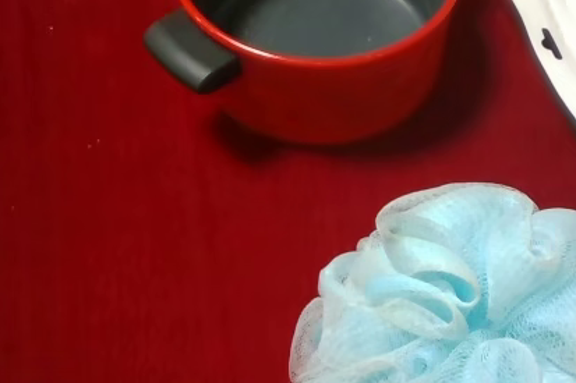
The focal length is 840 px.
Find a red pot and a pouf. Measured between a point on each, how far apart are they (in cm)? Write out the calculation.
Red pot: pixel (328, 91), depth ≈ 40.6 cm
Pouf: pixel (477, 368), depth ≈ 27.9 cm
Gap across the image ≈ 12.4 cm
Depth gap = 40.6 - 27.9 = 12.7 cm
Total distance = √(gap across the image² + depth gap²) = √(12.4² + 12.7²) = 17.7 cm
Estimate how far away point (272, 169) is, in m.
0.447
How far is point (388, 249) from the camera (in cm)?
29.5
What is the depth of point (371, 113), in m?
0.433
